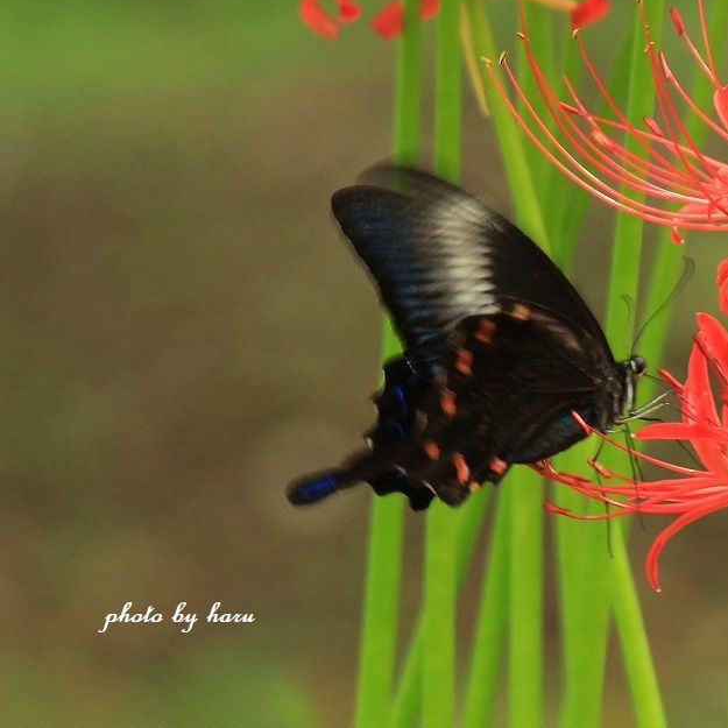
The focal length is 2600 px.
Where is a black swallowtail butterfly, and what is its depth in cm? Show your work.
Pixel: (467, 346)
Edges: (426, 175), (500, 476)
Apparent size = sqrt((500 - 426)^2 + (476 - 175)^2) = 310 px
Physical size ≈ 8.6 cm
Depth = focal length * physical size / apparent size = 2600 * 8.6 / 310 = 72.1 cm
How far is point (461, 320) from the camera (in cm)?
72.1
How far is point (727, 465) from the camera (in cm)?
58.2
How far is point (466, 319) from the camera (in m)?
0.721
